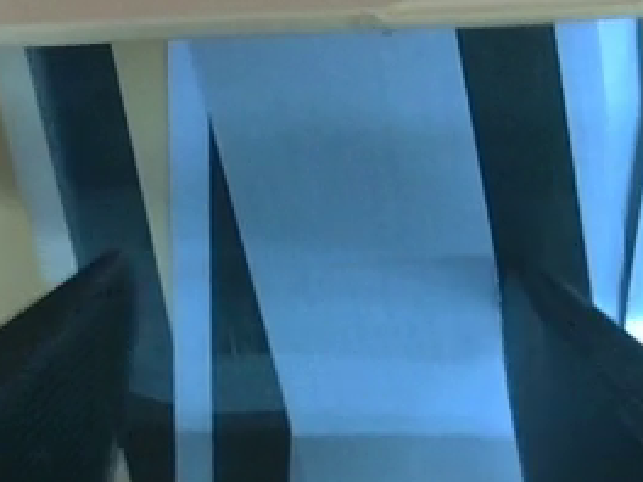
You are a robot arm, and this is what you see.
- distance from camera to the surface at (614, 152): 14.1 cm
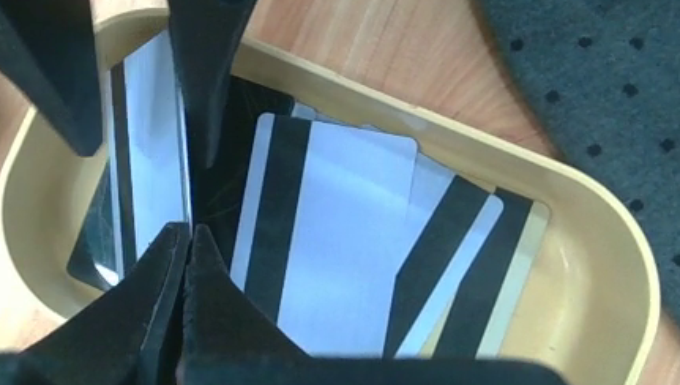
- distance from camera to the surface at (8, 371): 3.3 cm
